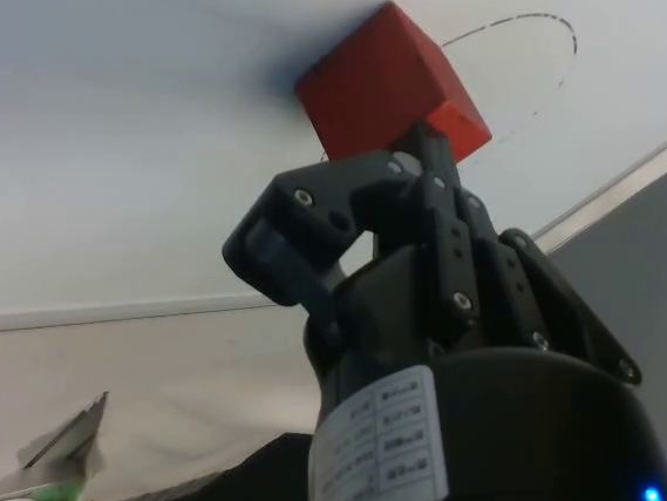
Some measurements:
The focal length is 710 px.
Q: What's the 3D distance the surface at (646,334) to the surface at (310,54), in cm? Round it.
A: approx. 78cm
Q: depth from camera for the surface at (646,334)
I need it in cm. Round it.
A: approx. 92cm
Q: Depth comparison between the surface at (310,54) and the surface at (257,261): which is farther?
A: the surface at (310,54)
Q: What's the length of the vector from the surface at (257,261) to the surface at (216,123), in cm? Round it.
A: approx. 15cm
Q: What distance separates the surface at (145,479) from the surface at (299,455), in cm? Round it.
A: approx. 22cm
